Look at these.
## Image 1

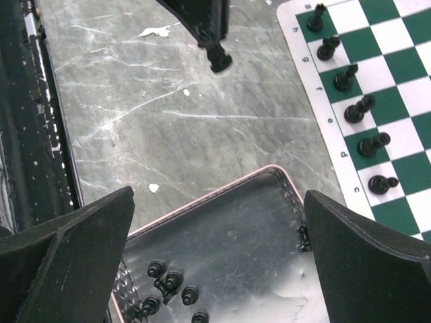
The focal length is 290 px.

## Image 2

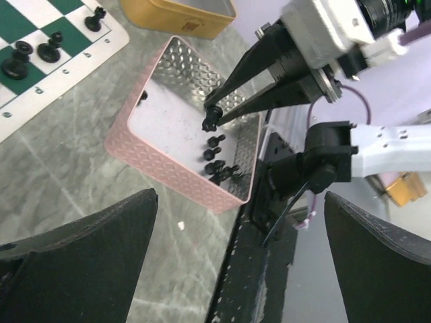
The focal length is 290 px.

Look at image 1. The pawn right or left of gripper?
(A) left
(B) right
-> B
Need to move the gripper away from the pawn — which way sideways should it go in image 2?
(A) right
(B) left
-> A
